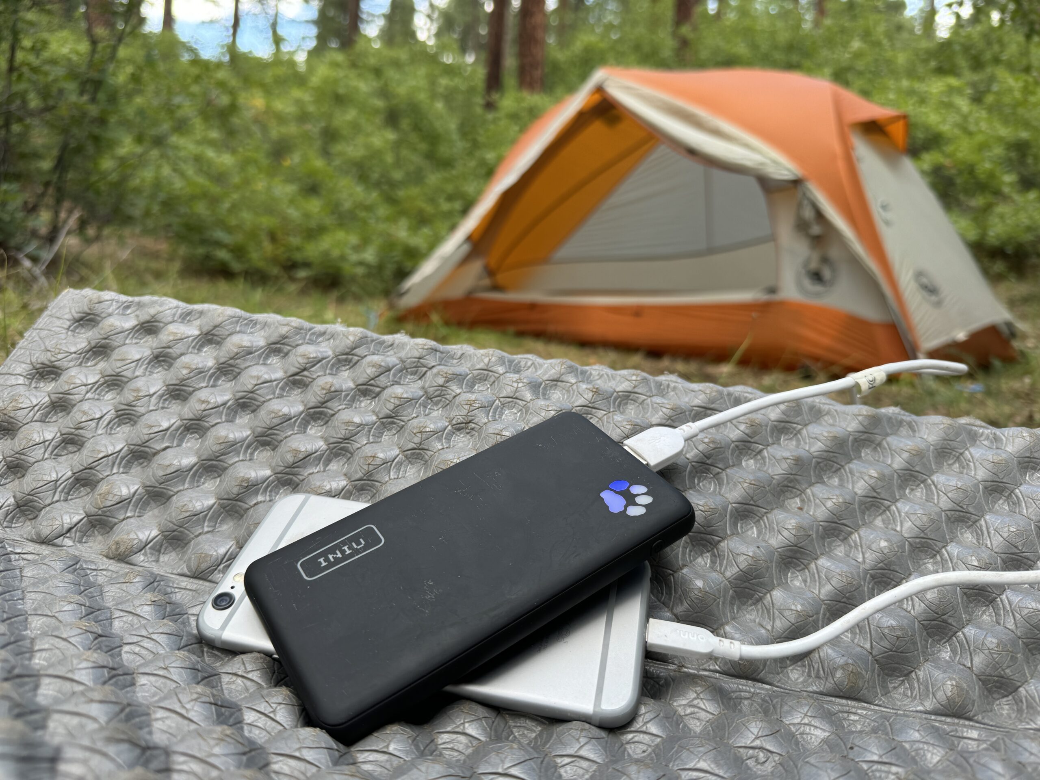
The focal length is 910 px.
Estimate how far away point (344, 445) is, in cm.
35.0
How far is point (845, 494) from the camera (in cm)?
33.5
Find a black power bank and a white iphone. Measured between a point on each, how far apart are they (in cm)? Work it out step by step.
Black power bank: pixel (458, 568), depth ≈ 26.5 cm
White iphone: pixel (513, 678), depth ≈ 26.1 cm
Difference in the image plane ≈ 3.5 cm
Depth difference = 26.5 - 26.1 = 0.4 cm
Straight-line distance = √(difference in the image plane² + depth difference²) = √(3.5² + 0.4²) = 3.5 cm
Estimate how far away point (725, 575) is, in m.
0.309
